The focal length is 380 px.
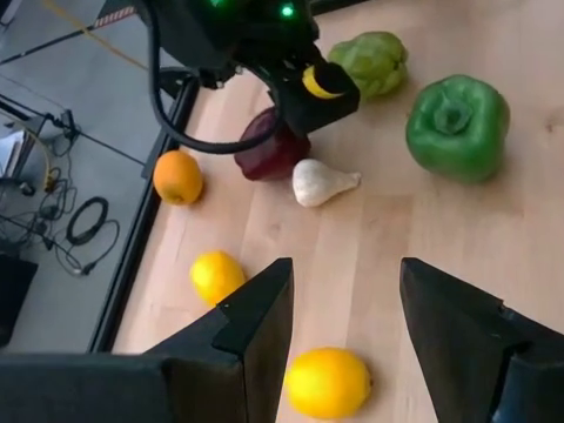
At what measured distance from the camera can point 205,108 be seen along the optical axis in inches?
22.94

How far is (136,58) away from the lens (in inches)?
116.13

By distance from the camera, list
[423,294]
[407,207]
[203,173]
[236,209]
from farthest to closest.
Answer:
[203,173]
[236,209]
[407,207]
[423,294]

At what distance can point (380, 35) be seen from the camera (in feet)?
1.255

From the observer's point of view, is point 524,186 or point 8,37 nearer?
point 524,186

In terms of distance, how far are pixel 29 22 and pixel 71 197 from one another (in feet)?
10.568

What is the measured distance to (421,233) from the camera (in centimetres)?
33.4

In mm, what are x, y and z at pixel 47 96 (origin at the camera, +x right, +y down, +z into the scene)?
(-1968, -966, 3370)

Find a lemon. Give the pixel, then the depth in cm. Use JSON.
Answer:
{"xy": [328, 382], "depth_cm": 28.1}

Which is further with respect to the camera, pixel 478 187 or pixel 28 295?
pixel 28 295

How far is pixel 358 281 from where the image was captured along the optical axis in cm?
34.7

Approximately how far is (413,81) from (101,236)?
82.54 inches

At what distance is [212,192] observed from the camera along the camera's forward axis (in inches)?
19.72

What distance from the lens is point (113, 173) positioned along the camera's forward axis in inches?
93.50

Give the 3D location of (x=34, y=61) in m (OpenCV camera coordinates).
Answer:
(-2.382, -1.450, 3.877)

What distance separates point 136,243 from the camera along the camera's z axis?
1.698 ft

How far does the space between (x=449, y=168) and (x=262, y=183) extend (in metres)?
0.228

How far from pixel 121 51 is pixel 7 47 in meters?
2.253
